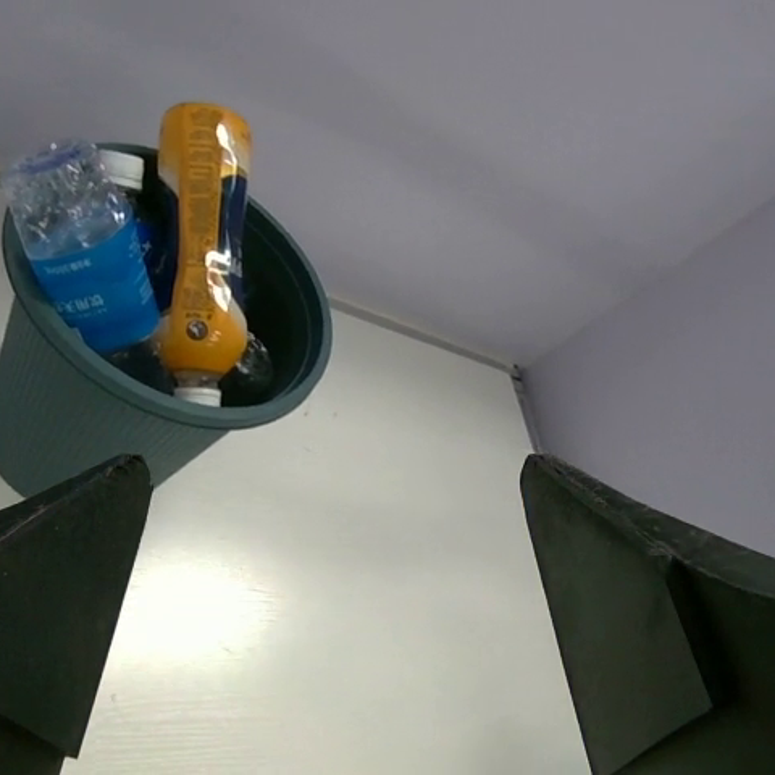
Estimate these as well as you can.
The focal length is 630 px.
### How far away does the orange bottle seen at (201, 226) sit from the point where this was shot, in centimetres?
40.7 centimetres

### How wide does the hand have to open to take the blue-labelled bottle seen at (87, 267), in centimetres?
6.4 centimetres

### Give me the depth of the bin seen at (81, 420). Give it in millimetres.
401 millimetres

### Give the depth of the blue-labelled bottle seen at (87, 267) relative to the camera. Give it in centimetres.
33.9 centimetres

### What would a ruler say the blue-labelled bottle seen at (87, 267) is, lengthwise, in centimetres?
12.0 centimetres

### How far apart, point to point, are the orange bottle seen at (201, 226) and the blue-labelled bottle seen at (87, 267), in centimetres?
9.0 centimetres

